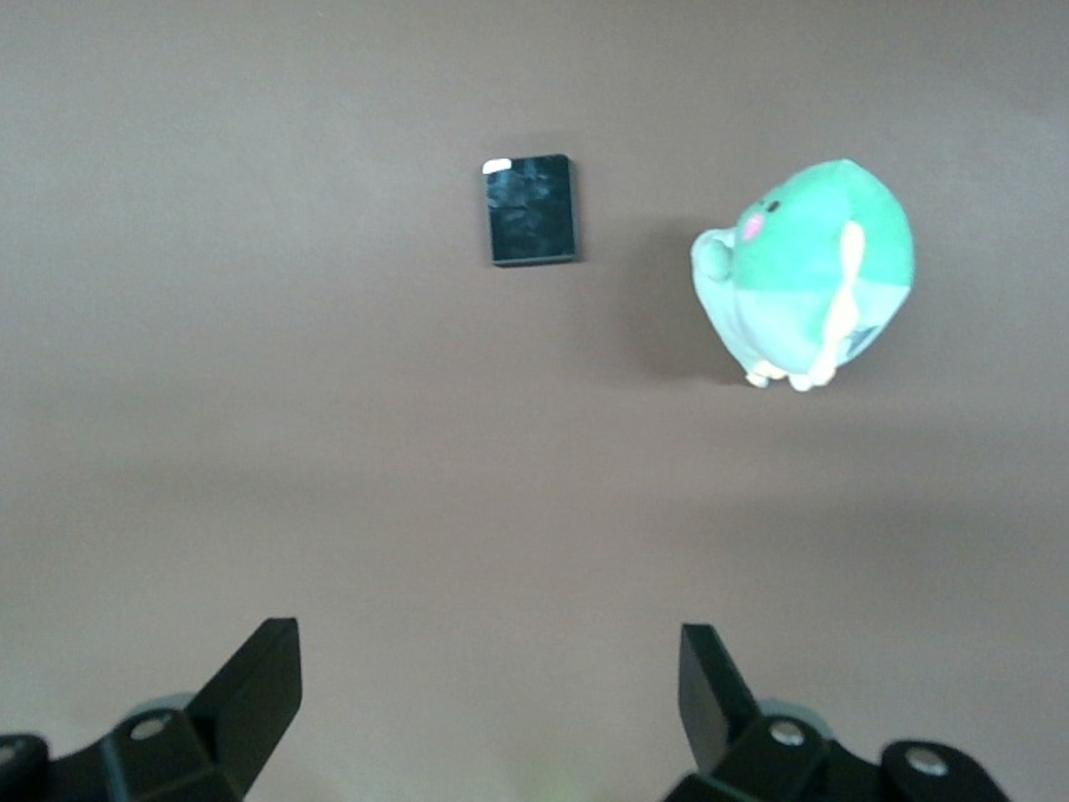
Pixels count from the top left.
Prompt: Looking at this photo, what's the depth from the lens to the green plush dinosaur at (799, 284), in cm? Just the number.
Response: 37

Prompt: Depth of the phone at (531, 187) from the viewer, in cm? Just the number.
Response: 53

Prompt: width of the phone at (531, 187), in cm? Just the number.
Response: 7

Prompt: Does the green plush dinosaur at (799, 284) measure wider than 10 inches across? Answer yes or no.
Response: No.

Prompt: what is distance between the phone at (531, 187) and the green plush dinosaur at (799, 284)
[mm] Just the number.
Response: 248

